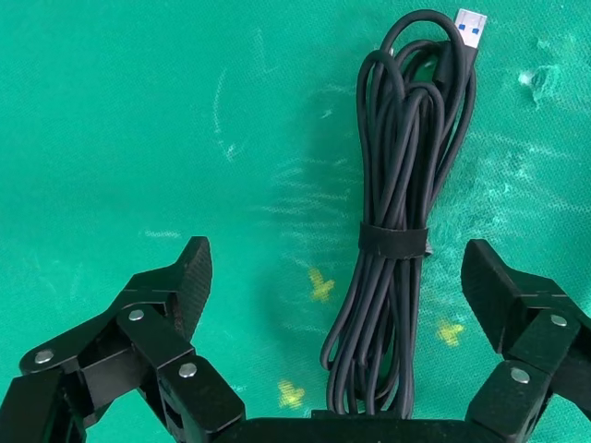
distance camera point 317,377
Report lengths in inches. A rough figure will do. Answer: In camera coordinates, point 317,377 has a depth of 8 in.
What distance is point 539,246 from the camera at? Report lengths in inches. A rough figure will do. Answer: The range from the camera to point 539,246 is 7 in.
Which has the larger distance to the camera, point 400,135 or point 315,235? Answer: Depth comparison of point 400,135 and point 315,235: the farther is point 315,235.
distance from camera to point 207,420? Report lengths in inches. A rough figure will do. Answer: Along the camera's viewing axis, point 207,420 is 3 in out.
Find the depth of point 122,348. Report lengths in inches. A rough figure will do. Answer: The distance between the camera and point 122,348 comes out to 4 in.
